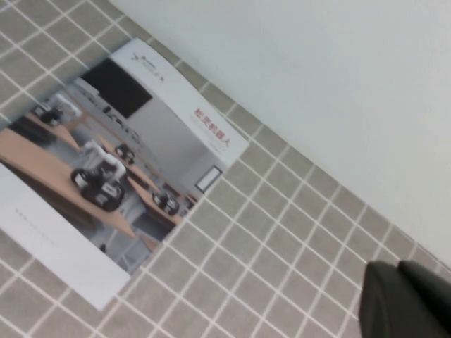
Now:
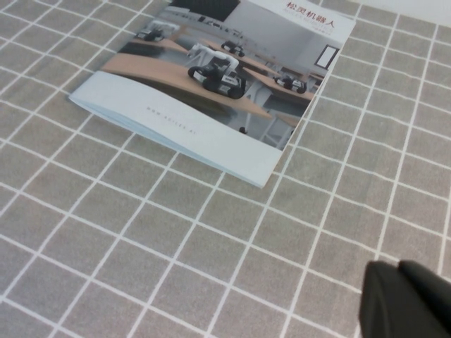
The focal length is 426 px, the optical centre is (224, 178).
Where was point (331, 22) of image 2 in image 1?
[227, 140]
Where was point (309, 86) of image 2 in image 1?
[180, 209]
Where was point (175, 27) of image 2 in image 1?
[77, 112]
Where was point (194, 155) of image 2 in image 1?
[49, 265]
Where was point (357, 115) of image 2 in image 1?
[210, 248]
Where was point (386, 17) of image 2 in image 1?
[276, 145]
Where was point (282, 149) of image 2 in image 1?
[131, 274]
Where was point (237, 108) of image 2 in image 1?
[105, 223]
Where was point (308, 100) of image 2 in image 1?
[174, 224]
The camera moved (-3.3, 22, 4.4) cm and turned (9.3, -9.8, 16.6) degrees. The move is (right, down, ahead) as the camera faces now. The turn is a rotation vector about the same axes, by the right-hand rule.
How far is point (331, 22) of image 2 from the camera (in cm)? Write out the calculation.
Same point in image 1: (227, 140)
Lens distortion: small
Corrected for the turn = (227, 140) rotated by (-9.3, 9.8, -16.6) degrees = (299, 199)
Parallax in y = 199 − 22 = 177 px
Pixels from centre = 199 − 178 = 21 px
Depth = (focal length × move down − pixels from centre × move ahead) / parallax = (426 × 22 − 21 × 4.4) / 177 = (9372 − 92.4) / 177 = 9279.6 / 177 = 52.4 cm
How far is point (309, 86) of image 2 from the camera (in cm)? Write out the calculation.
Same point in image 1: (180, 209)
Lens distortion: small
Corrected for the turn = (180, 209) rotated by (-9.3, 9.8, -16.6) degrees = (273, 280)
Parallax in y = 280 − 86 = 194 px
Pixels from centre = 280 − 178 = 102 px
Depth = (focal length × move down − pixels from centre × move ahead) / parallax = (426 × 22 − 102 × 4.4) / 194 = (9372 − 448.8) / 194 = 8923.2 / 194 = 46.0 cm
